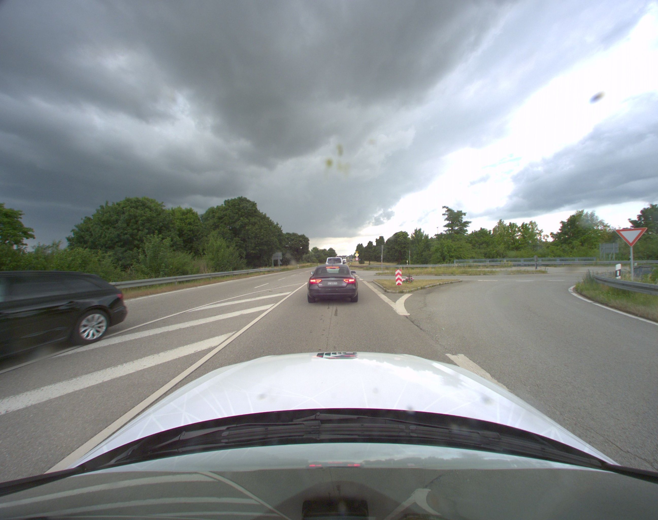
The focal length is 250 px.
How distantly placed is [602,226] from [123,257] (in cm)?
7319

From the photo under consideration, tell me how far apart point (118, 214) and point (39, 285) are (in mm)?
30947

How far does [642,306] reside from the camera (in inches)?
266

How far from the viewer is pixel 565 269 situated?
27.9 m

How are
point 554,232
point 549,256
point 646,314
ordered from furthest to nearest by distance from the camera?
point 554,232 → point 549,256 → point 646,314

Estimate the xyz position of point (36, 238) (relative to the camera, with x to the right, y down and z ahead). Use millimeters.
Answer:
(-31364, -2059, 25991)

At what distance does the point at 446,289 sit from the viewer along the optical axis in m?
12.4

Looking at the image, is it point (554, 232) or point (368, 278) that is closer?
point (368, 278)

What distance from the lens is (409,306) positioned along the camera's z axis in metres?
7.91

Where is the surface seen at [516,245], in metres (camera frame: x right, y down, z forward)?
(34.74, -2.41, 46.68)

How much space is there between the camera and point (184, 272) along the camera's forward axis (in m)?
18.1

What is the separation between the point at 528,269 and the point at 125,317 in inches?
1443

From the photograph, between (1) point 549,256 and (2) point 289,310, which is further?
(1) point 549,256

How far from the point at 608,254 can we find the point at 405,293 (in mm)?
43387

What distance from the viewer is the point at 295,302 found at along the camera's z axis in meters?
9.18

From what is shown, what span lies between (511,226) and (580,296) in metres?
46.2

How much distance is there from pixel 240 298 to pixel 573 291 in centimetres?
1532

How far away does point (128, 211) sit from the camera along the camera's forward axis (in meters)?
28.2

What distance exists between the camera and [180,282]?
694 inches

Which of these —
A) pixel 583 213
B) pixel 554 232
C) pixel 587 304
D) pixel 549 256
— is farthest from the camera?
pixel 554 232

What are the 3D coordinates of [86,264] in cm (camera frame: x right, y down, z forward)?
(-1263, 32, 1261)

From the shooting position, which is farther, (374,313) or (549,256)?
(549,256)

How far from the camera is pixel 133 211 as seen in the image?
94.2 feet
